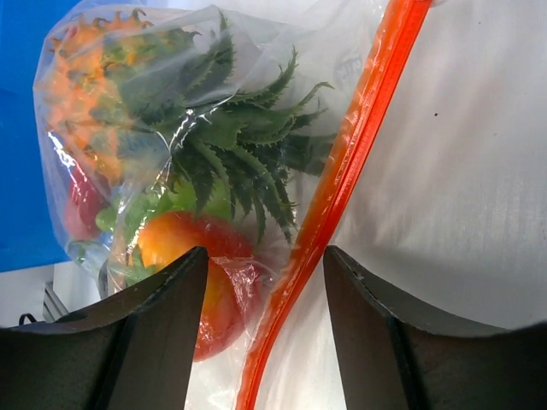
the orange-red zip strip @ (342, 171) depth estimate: 0.142 m
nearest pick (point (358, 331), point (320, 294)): point (358, 331)
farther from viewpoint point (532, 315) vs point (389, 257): point (389, 257)
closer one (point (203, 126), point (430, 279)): point (430, 279)
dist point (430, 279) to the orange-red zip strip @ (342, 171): 0.055 m
